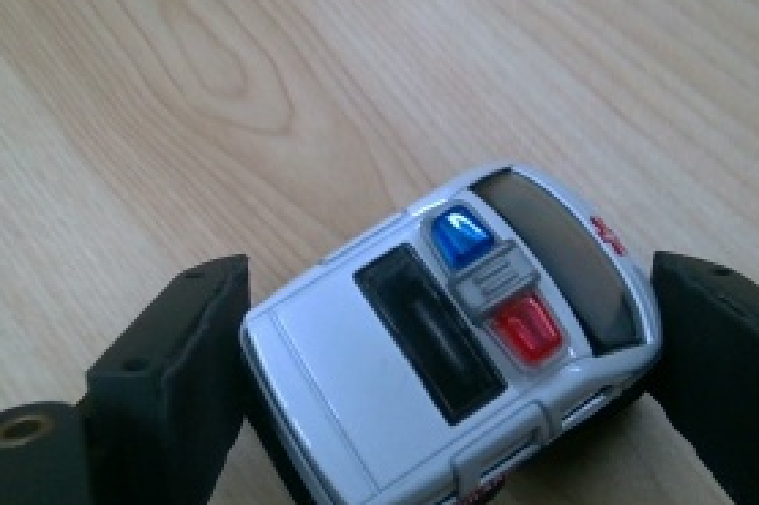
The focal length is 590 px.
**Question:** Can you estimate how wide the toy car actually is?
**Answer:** 52 mm

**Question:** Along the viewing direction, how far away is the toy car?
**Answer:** 84 mm

